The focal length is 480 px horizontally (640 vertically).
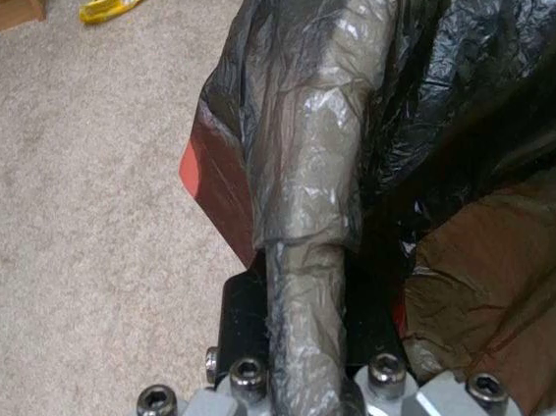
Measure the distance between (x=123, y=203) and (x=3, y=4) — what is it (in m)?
0.474

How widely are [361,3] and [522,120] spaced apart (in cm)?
9.4

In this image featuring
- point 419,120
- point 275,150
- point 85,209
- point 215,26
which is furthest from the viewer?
point 215,26

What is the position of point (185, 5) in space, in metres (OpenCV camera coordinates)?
(-0.171, -0.278, 0.882)

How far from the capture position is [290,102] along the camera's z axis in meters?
0.130

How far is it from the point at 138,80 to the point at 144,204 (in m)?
0.210

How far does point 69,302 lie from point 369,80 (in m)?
0.534

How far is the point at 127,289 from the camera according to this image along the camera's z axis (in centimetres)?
57.5

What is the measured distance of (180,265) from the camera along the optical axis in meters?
0.588

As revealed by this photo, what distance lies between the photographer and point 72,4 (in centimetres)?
92.0

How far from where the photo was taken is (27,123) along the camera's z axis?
749mm

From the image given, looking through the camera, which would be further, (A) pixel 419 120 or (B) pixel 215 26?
(B) pixel 215 26

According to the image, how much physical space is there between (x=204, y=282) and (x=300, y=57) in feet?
1.510

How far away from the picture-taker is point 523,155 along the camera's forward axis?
20.1 centimetres

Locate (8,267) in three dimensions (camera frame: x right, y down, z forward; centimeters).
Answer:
(-35.0, 5.8, 60.6)

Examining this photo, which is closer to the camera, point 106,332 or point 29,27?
point 106,332

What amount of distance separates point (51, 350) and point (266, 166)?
50.0cm

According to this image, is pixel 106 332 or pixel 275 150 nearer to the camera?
pixel 275 150

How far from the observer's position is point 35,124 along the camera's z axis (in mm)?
747

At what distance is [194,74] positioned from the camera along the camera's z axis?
778mm

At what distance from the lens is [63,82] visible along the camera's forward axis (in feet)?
2.611

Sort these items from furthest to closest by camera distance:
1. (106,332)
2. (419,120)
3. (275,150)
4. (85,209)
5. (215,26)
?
(215,26) > (85,209) > (106,332) > (419,120) > (275,150)

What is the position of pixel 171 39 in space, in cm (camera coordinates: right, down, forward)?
(-18.5, -21.8, 83.0)
